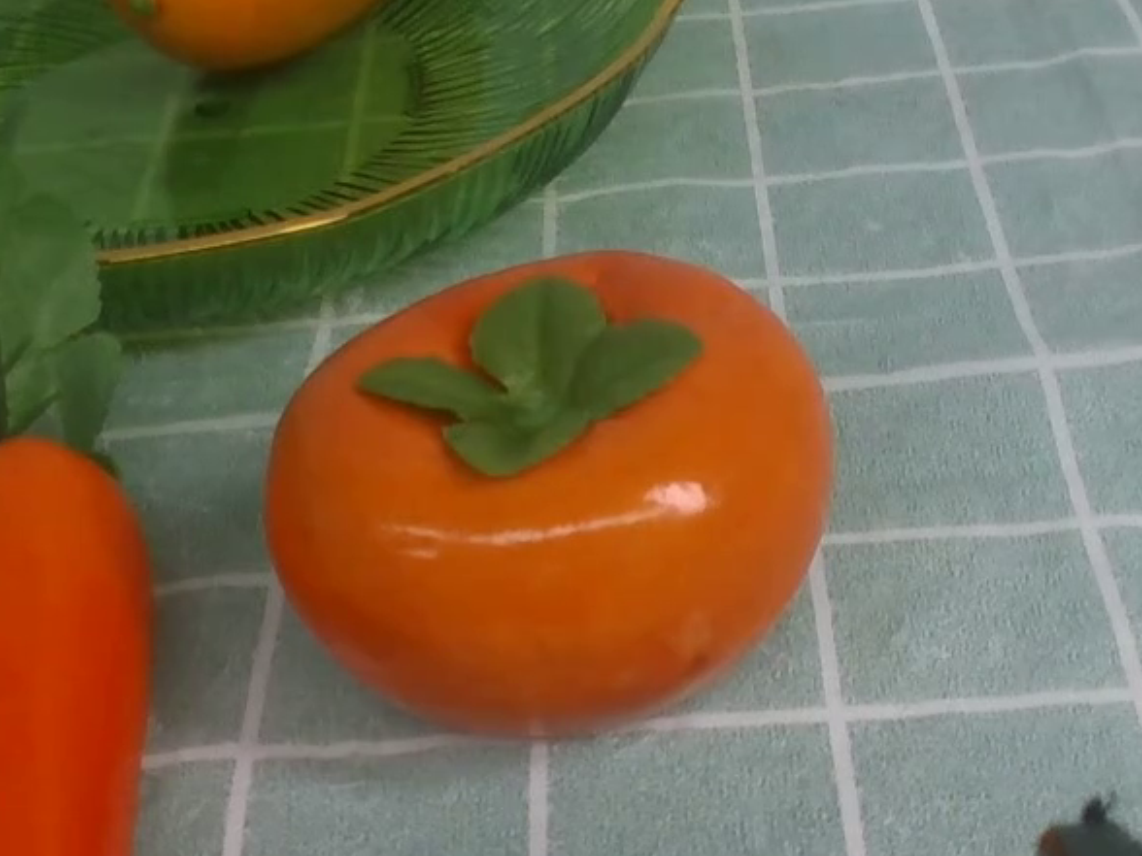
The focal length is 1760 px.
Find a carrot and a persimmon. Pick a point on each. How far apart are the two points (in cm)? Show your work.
Carrot: pixel (16, 558), depth ≈ 27.0 cm
Persimmon: pixel (552, 451), depth ≈ 24.9 cm
Offset in the image plane ≈ 8.4 cm
Depth offset = 27.0 - 24.9 = 2.1 cm
Straight-line distance = √(offset in the image plane² + depth offset²) = √(8.4² + 2.1²) = 8.7 cm
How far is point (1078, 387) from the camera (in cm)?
33.1
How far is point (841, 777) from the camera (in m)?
0.268
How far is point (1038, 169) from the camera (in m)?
0.385
